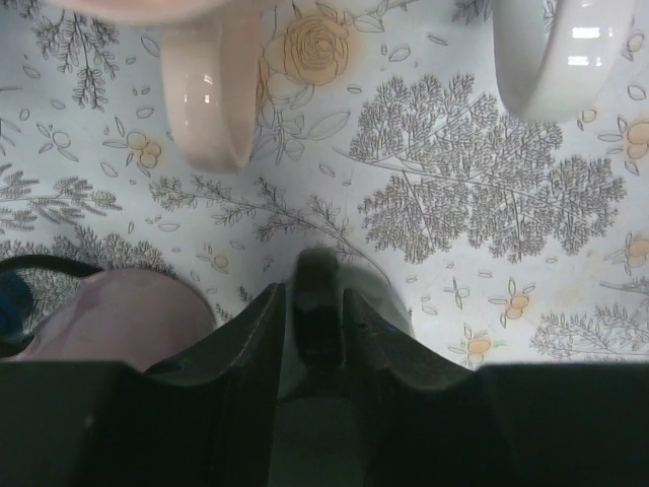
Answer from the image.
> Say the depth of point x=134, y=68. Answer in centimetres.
16.7 cm.
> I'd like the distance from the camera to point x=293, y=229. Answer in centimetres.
20.1 cm.
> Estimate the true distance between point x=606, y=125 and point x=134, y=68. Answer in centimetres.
20.1 cm.
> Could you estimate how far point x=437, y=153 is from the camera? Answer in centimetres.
17.7 cm.
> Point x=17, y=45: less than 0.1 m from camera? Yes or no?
No.
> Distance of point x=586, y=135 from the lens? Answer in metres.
0.168 m.
